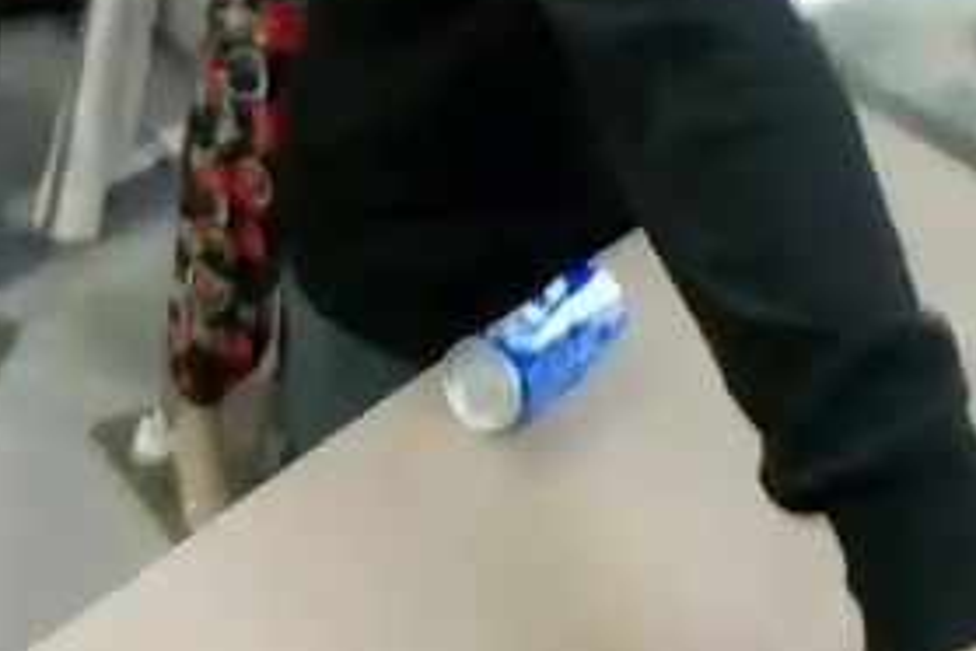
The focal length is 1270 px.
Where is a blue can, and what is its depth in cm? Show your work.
Location: (540, 348)
Endpoints: (512, 312), (566, 394)
Size in the image = √((566 - 512)² + (394 - 312)²) = 98 px
Actual size ≈ 5.7 cm
Distance = focal length · actual size / size in the image = 1270 · 5.7 / 98 = 73.9 cm
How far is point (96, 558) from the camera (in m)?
1.68
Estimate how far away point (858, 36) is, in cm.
327.2
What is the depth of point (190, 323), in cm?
152.8
